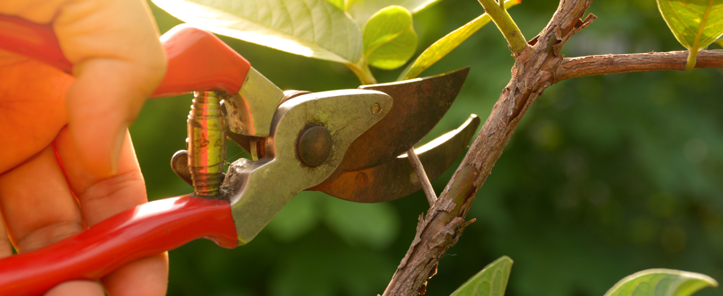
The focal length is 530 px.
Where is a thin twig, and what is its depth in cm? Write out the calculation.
Location: (422, 176)
Opposite edges: (409, 148), (434, 204)
Apparent size = sqrt((434 - 409)**2 + (204 - 148)**2) = 61 px
True size ~ 2.2 cm
Distance = focal length * true size / apparent size = 530 * 2.2 / 61 = 19.1 cm
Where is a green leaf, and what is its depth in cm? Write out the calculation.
Location: (389, 38)
Opposite edges: (381, 68), (397, 6)
Apparent size = sqrt((397 - 381)**2 + (68 - 6)**2) = 64 px
True size ~ 2.5 cm
Distance = focal length * true size / apparent size = 530 * 2.5 / 64 = 20.7 cm
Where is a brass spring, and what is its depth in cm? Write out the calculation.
Location: (206, 143)
Opposite edges: (205, 91), (206, 195)
Apparent size = sqrt((206 - 205)**2 + (195 - 91)**2) = 104 px
True size ~ 3.1 cm
Distance = focal length * true size / apparent size = 530 * 3.1 / 104 = 15.8 cm
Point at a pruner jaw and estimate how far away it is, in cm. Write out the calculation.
Location: (299, 152)
Opposite edges: (233, 214), (379, 91)
Apparent size = sqrt((379 - 233)**2 + (214 - 91)**2) = 191 px
True size ~ 6.0 cm
Distance = focal length * true size / apparent size = 530 * 6.0 / 191 = 16.6 cm
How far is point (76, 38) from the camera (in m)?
0.119
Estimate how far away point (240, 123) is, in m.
0.164
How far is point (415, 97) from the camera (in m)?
0.188
